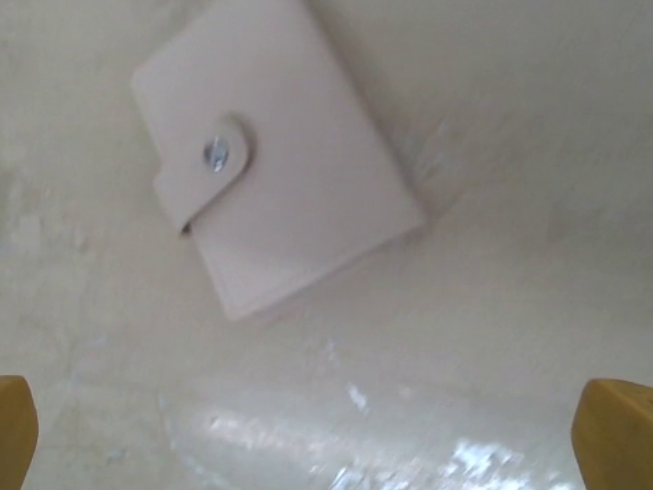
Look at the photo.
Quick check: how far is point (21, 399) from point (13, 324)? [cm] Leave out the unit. 18.0
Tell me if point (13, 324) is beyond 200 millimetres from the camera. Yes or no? yes
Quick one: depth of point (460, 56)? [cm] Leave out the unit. 18.2
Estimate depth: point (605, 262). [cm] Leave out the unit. 17.1
